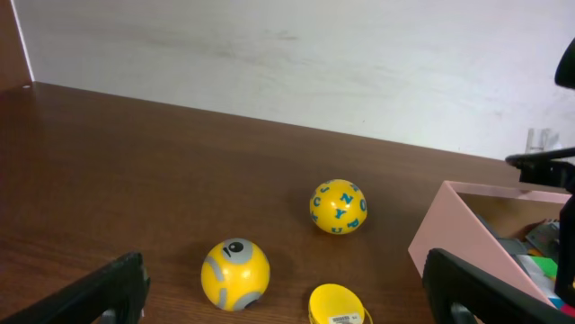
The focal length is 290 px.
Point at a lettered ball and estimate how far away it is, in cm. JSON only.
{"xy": [338, 205], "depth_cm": 31.9}
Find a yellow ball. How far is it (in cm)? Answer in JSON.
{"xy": [236, 265], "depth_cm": 22.8}
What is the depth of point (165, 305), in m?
0.25
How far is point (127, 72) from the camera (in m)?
0.59
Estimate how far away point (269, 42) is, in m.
0.55
